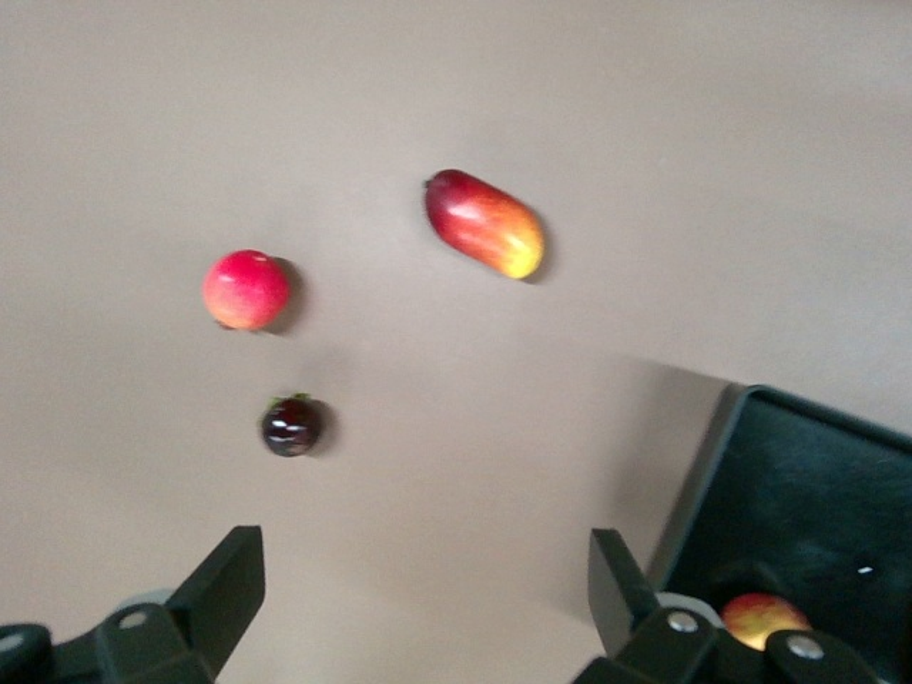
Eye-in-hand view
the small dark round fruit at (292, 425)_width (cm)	6
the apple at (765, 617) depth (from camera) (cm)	42
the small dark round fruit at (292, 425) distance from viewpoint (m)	0.54
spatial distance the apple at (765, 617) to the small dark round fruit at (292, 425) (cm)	44
